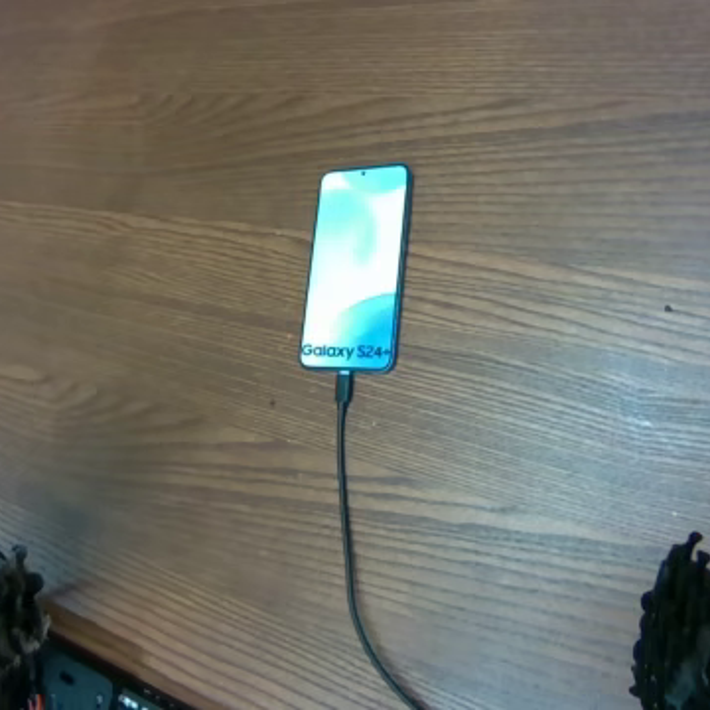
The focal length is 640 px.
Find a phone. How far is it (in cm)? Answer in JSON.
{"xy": [363, 194], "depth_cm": 49.0}
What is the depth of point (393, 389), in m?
0.458
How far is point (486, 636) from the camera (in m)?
0.400
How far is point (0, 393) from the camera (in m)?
0.621
